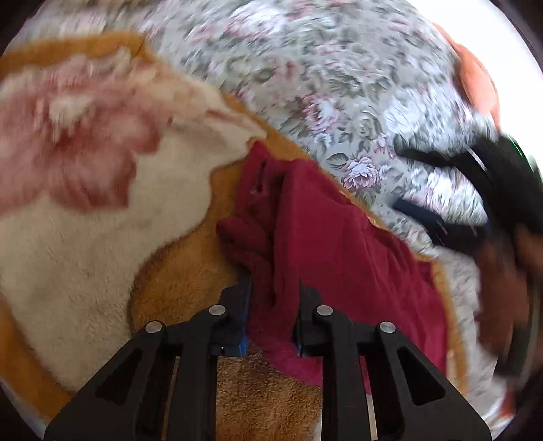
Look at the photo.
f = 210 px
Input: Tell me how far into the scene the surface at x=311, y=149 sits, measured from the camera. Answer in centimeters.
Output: around 39.3 centimeters
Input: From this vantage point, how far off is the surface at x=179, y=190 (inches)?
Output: around 5.8 inches
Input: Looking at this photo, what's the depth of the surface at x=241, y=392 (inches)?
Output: around 3.5 inches
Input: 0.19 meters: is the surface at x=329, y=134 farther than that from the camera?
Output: yes
